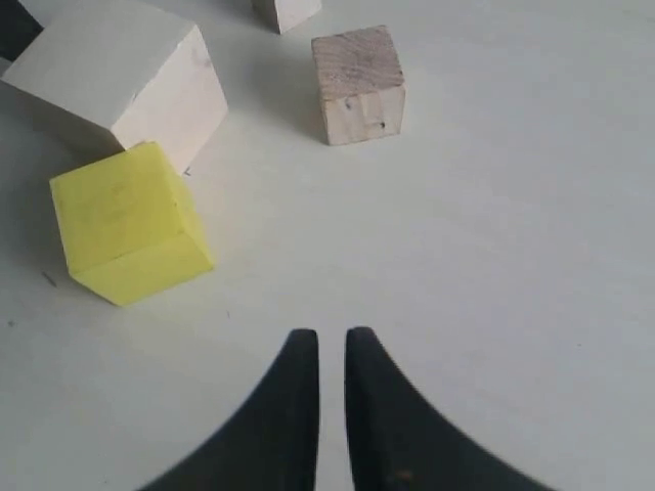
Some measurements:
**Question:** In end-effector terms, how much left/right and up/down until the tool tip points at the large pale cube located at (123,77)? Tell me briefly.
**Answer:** Approximately 10.7 centimeters to the left and 5.4 centimeters up.

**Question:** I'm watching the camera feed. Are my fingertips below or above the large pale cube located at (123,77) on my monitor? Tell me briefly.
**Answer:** The fingertips appear below the large pale cube located at (123,77) in the shot.

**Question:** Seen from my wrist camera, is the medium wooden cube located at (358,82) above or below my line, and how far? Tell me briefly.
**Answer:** A correction of 4.9 centimeters up.

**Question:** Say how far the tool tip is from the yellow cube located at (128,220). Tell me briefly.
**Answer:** 17.4 centimeters in a straight line.

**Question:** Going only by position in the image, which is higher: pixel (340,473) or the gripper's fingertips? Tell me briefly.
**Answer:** The gripper's fingertips are higher in the image.

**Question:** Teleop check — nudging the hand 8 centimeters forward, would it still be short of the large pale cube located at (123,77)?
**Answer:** Yep

